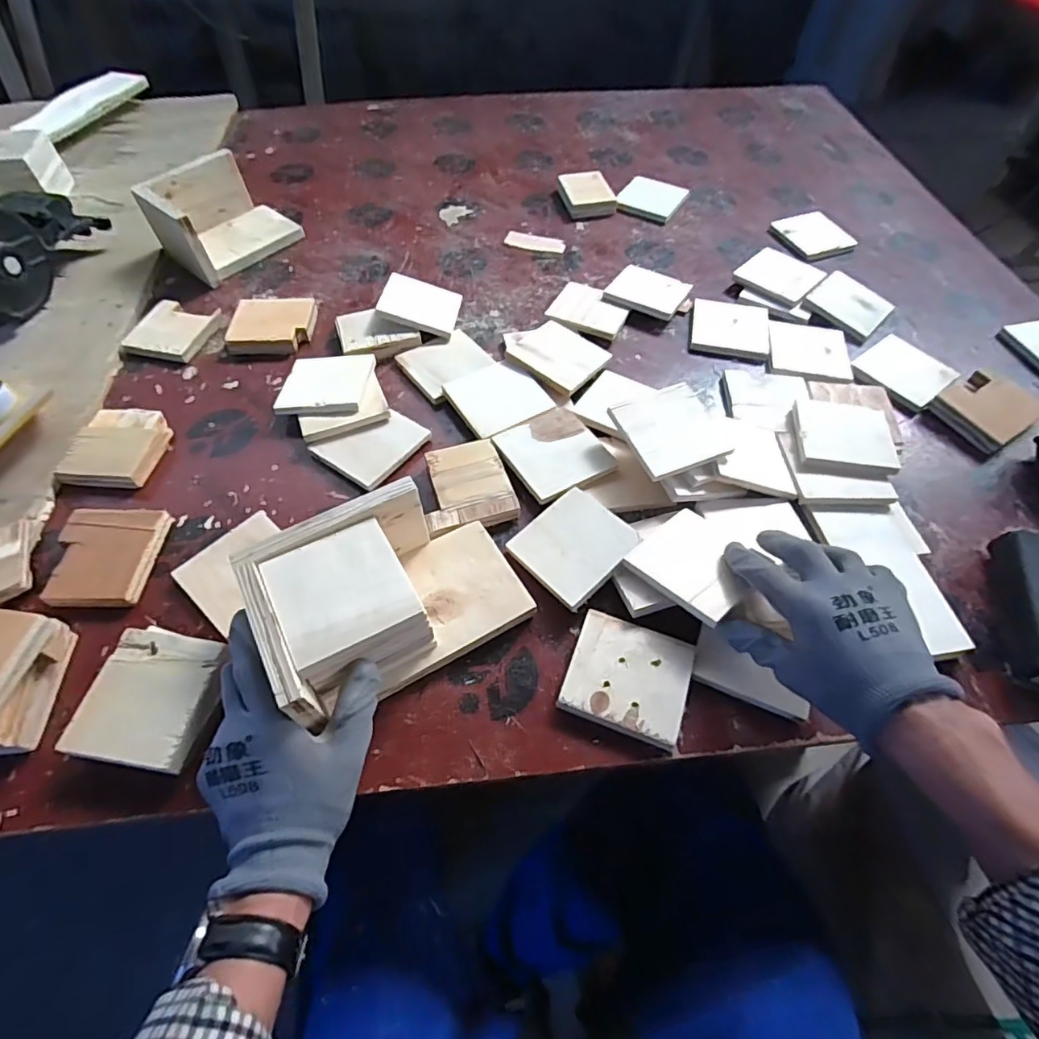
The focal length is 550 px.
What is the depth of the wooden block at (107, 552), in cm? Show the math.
Opposite edges: (41, 600), (172, 517)
Actual size ≈ 13.8 cm
Apparent size = sqrt((172 - 41)^2 + (600 - 517)^2) = 155 px
Depth = focal length * actual size / apparent size = 550 * 13.8 / 155 = 49.0 cm
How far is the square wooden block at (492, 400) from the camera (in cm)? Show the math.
Opposite edges: (459, 415), (537, 381)
Actual size ≈ 9.0 cm
Apparent size = sqrt((537 - 459)^2 + (415 - 381)^2) = 85 px
Depth = focal length * actual size / apparent size = 550 * 9.0 / 85 = 58.2 cm
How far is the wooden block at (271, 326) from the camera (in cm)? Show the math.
Opposite edges: (227, 327), (315, 326)
Actual size ≈ 10.7 cm
Apparent size = sqrt((315 - 227)^2 + (327 - 326)^2) = 88 px
Depth = focal length * actual size / apparent size = 550 * 10.7 / 88 = 66.9 cm
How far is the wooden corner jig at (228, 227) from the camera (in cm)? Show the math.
Opposite edges: (132, 188), (304, 236)
Actual size ≈ 24.4 cm
Apparent size = sqrt((304 - 132)^2 + (236 - 188)^2) = 179 px
Depth = focal length * actual size / apparent size = 550 * 24.4 / 179 = 75.0 cm
